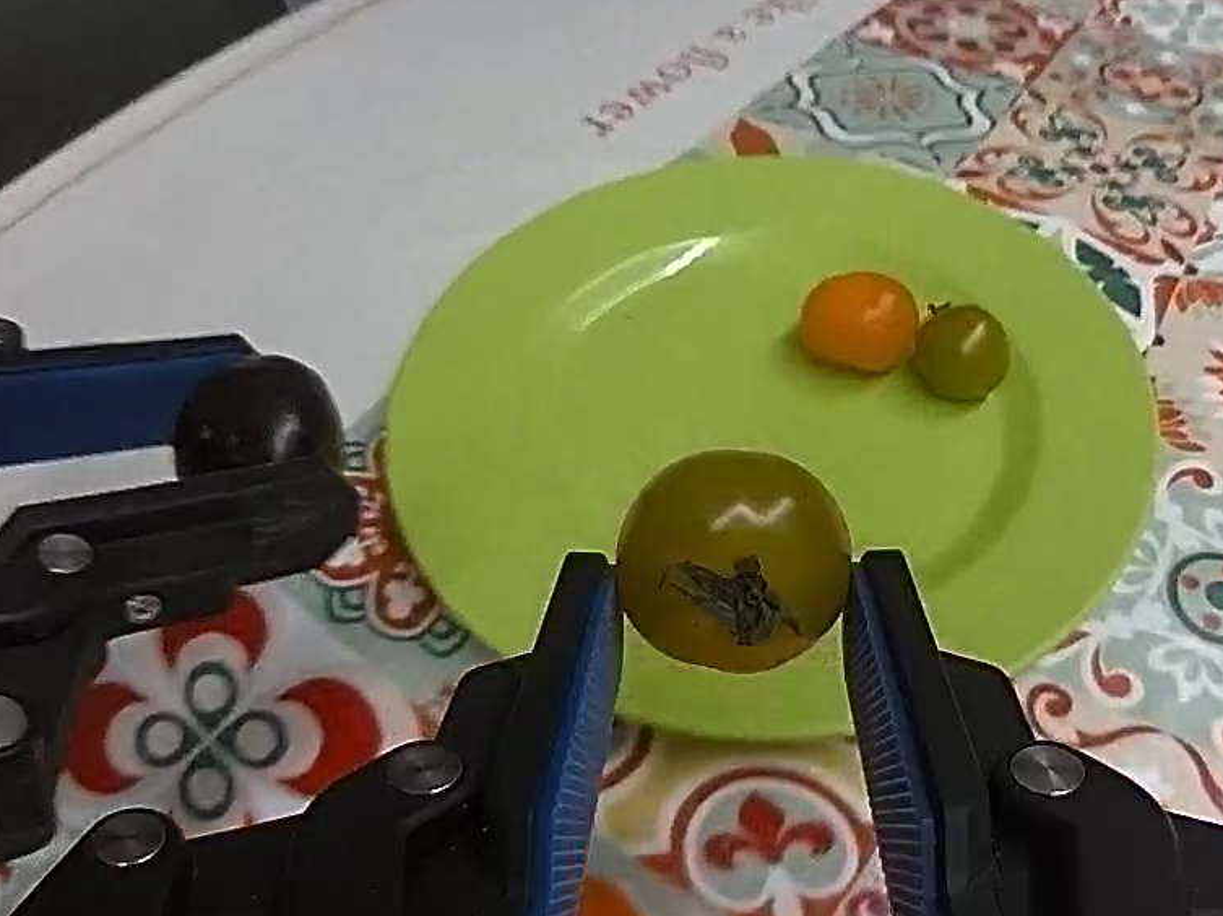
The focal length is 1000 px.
Would a camera move just long enough to touch the green fruit at (731,551) be too short to touch the small orange fruit at (858,324)? -> yes
Which side edge, right or left, could the small orange fruit at (858,324) reach with the shorter sideways trip? -> right
Scrolling through this picture from its upper end, which of the green fruit at (731,551) or the small orange fruit at (858,324) do you come across first? -> the small orange fruit
Would you need to subtract from the small orange fruit at (858,324)'s x-coordinate to reach the centre's x? -> yes
